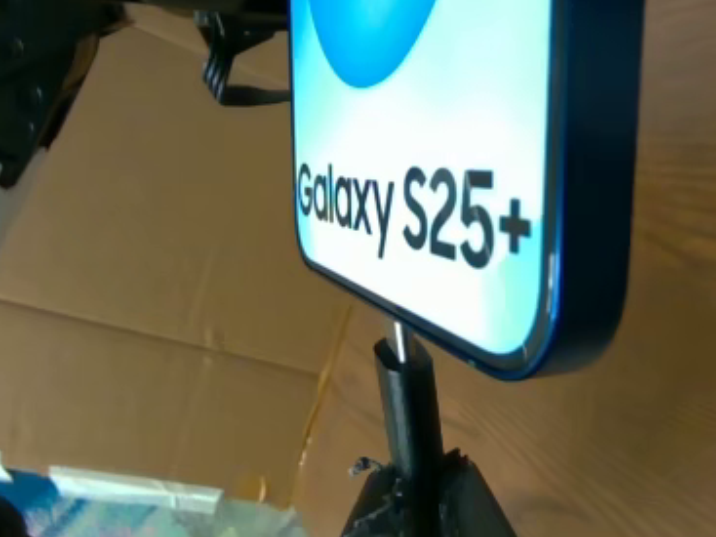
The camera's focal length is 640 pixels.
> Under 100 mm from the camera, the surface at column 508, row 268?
yes
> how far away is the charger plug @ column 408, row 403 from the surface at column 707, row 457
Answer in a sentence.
I get 336 mm.
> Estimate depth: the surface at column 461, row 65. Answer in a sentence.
That's 65 mm.
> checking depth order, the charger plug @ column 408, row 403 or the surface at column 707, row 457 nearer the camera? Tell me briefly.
The charger plug @ column 408, row 403, it seems.
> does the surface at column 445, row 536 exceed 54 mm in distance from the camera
yes
